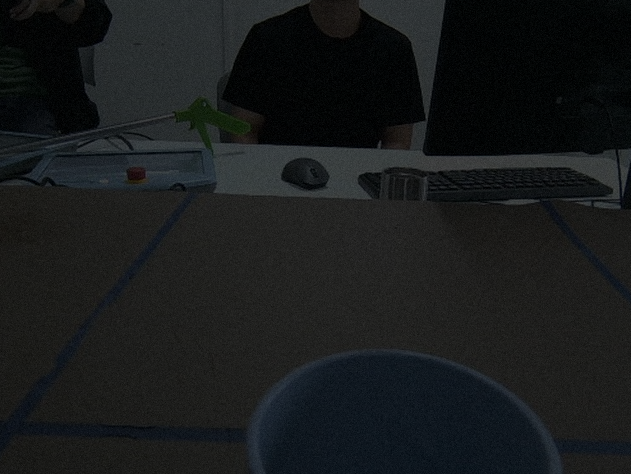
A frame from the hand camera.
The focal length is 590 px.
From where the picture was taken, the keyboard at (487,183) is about 105.0 cm away.
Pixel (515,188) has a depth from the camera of 102.4 cm.
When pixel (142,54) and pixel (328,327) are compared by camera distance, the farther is pixel (142,54).
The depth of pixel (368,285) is 46.7 cm.
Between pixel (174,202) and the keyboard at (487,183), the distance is 61.5 cm.
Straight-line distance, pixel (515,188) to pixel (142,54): 191.4 cm.
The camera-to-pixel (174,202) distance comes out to 64.6 cm.
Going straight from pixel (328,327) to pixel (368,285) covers 7.5 cm.
